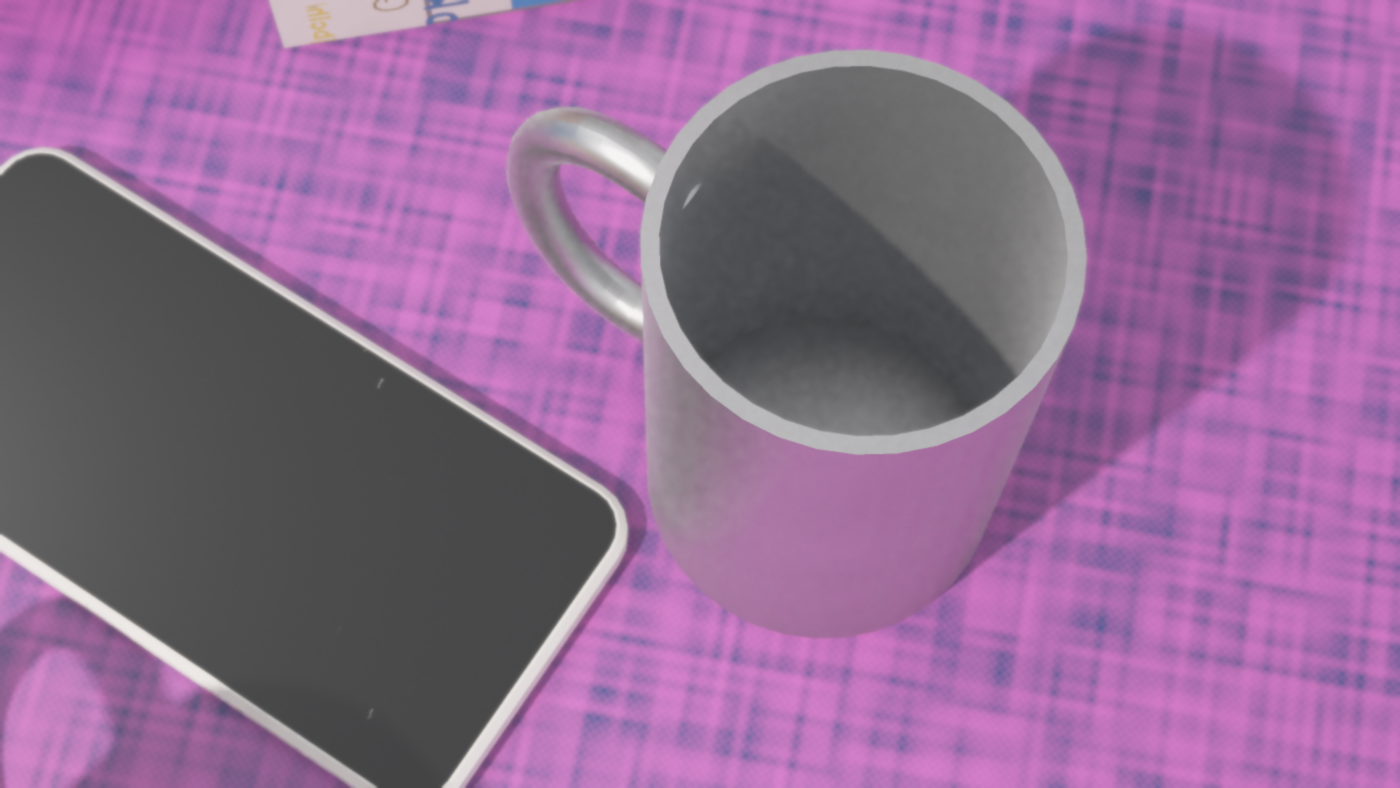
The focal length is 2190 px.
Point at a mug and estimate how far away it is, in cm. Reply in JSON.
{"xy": [826, 315], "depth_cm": 45.7}
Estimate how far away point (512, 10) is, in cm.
48.7
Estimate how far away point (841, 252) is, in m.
0.43
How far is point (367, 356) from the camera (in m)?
0.45
